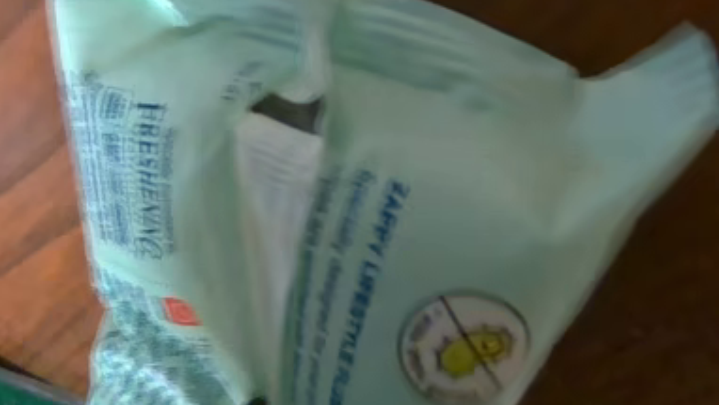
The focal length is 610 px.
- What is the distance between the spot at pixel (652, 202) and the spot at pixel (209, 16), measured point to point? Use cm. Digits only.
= 7.3
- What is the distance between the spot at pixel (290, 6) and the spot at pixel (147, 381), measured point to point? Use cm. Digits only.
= 7.2
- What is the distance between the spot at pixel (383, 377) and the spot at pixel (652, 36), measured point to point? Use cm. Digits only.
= 5.5
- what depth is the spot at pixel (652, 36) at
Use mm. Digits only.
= 78
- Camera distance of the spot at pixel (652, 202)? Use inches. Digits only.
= 3.2
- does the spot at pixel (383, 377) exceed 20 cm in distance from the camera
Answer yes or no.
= No.
